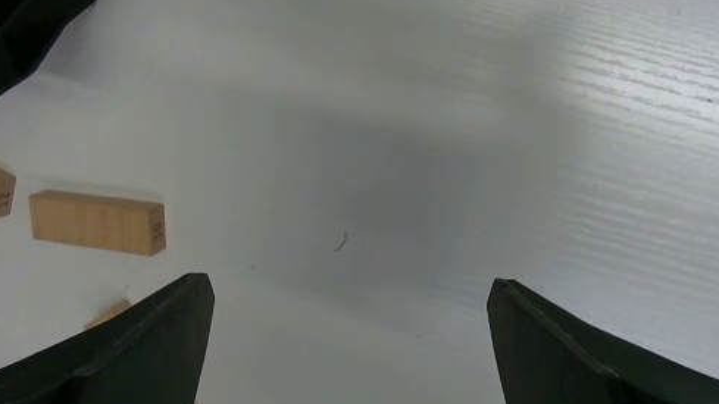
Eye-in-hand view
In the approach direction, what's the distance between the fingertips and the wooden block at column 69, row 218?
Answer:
11.4 cm
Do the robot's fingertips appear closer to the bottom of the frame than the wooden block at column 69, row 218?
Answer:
Yes
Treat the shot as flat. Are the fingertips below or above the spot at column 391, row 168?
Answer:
Below
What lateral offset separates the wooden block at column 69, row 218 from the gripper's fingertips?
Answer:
Left: 14.6 cm
